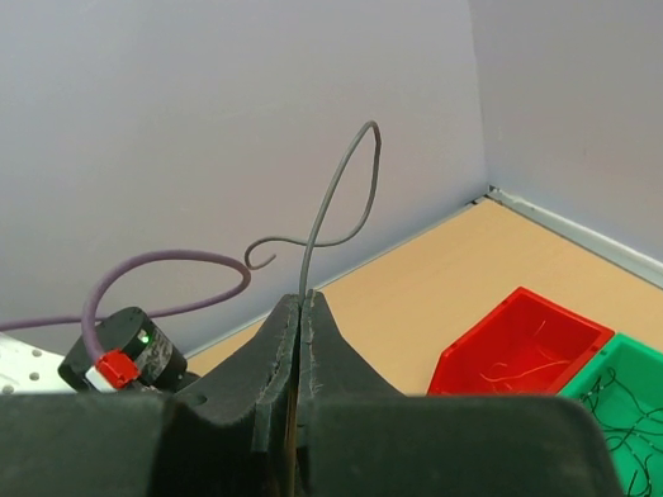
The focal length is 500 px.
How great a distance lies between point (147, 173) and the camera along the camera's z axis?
69.0 cm

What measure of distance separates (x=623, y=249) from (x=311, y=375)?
0.783 metres

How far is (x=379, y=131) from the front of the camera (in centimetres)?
82.2

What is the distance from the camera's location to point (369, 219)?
891mm

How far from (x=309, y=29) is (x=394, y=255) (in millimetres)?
384

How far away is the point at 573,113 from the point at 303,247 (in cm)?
45.9

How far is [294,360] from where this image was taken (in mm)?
96

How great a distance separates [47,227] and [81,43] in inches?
9.70

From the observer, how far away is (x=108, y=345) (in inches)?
12.70

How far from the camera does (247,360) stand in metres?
0.093

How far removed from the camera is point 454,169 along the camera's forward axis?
3.034 ft

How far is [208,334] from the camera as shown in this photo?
33.29 inches

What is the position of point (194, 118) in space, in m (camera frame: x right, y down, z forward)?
(-0.190, -0.180, 0.685)

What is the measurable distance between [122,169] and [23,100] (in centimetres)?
14.0

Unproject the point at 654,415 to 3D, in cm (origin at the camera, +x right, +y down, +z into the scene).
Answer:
(33.4, 17.3, 52.3)

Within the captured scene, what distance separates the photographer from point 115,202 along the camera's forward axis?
0.689 m

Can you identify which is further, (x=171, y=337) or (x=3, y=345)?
(x=171, y=337)

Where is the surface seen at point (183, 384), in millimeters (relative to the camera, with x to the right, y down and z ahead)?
(-106, 97, 355)

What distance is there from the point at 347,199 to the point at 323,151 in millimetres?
101

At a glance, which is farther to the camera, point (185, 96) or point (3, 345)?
point (185, 96)

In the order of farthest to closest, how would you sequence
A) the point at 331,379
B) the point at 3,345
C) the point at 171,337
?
the point at 171,337
the point at 3,345
the point at 331,379

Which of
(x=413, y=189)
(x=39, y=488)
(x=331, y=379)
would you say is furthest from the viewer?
(x=413, y=189)
